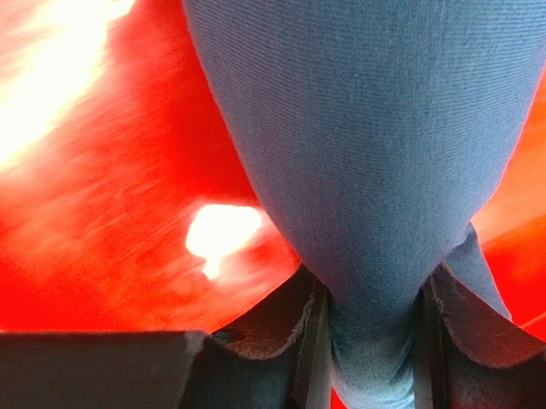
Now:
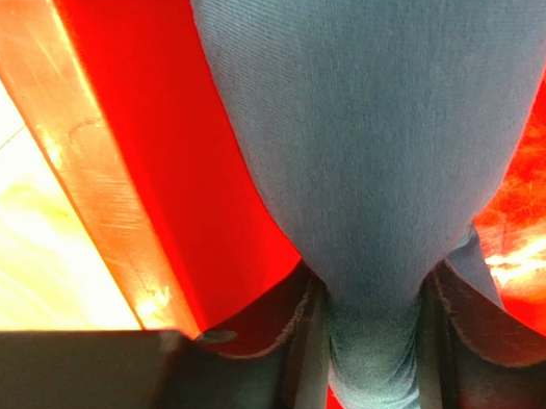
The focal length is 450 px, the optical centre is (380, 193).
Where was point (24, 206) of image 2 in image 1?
out of view
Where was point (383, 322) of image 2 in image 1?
moved
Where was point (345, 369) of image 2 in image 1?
moved
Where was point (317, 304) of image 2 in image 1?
on the gripper
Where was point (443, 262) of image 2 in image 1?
on the gripper
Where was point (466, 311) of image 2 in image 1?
on the gripper
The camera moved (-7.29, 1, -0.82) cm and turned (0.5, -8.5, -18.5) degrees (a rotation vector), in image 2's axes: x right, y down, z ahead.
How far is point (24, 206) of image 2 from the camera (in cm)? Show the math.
In image 1: out of view, so can't triangulate
Depth by eye ≈ 16.6 cm
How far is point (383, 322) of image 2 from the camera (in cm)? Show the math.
In image 1: it moved, so can't triangulate
Depth by eye ≈ 11.1 cm
